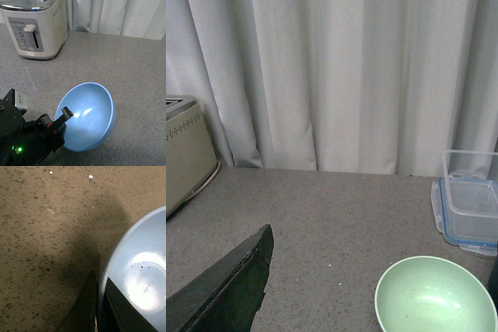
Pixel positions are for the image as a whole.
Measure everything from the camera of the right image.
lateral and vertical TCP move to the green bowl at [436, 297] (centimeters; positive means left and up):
-9.4, -25.3
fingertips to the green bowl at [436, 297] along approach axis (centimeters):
15.1
